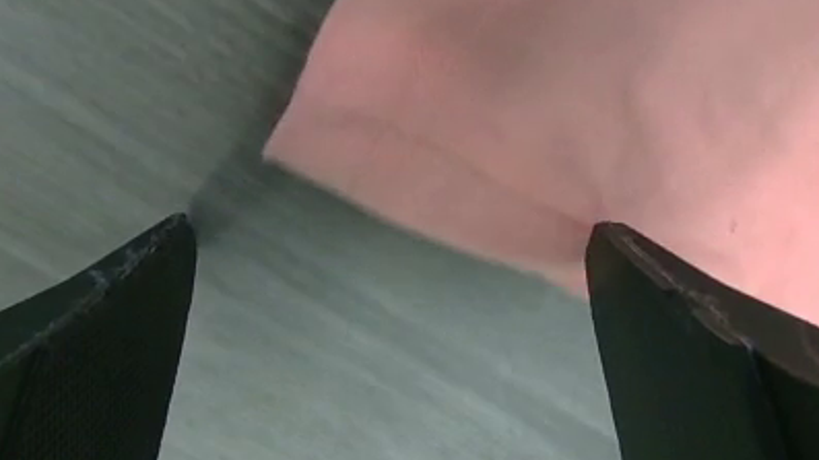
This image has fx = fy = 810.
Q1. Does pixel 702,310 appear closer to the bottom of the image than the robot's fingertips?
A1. yep

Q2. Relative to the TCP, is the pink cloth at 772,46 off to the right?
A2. yep

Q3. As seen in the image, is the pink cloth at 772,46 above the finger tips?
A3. yep

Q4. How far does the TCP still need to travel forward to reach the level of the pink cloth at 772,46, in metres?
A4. 0.027 metres

